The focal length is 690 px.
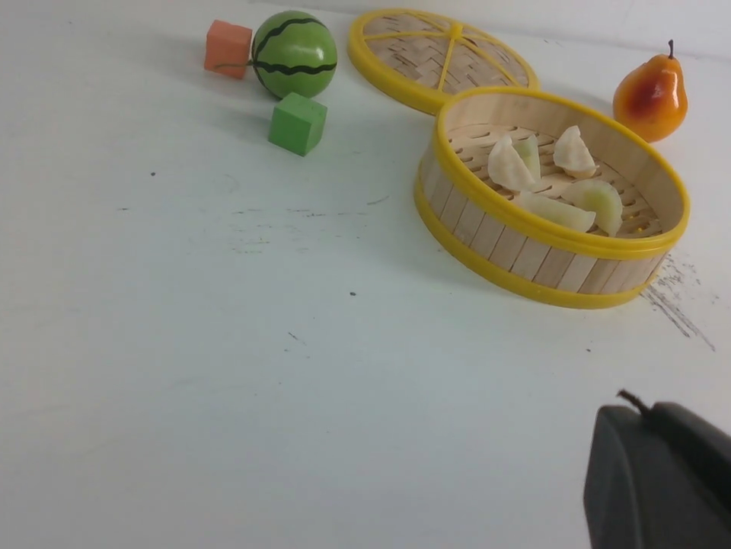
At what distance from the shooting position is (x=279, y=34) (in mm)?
605

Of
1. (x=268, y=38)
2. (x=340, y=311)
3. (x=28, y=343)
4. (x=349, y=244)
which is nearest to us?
(x=28, y=343)

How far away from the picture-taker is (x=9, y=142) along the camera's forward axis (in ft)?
1.674

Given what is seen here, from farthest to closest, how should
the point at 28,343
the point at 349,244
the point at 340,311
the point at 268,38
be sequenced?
the point at 268,38
the point at 349,244
the point at 340,311
the point at 28,343

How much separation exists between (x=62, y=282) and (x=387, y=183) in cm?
28.0

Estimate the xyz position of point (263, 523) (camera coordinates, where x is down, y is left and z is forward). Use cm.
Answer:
(12.4, 5.1, 34.4)

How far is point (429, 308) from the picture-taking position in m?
0.491

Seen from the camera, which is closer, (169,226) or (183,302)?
(183,302)

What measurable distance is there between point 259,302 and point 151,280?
0.228ft

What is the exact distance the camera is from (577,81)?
2.854 ft

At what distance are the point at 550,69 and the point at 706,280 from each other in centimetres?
38.4

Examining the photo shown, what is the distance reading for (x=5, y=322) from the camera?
0.395 metres

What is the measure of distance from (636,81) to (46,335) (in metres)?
0.650

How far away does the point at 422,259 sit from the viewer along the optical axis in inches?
20.89

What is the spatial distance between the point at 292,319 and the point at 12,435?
0.564ft

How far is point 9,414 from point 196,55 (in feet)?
1.404

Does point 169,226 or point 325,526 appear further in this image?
point 169,226

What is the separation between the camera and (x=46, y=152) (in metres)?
0.513

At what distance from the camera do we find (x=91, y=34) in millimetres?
653

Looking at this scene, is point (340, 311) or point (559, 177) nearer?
point (340, 311)

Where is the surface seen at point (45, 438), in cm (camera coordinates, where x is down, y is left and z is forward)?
(8.2, 16.1, 34.9)

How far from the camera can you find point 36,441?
13.65 inches

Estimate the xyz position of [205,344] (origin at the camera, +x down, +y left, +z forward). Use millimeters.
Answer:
(42, 97, 417)
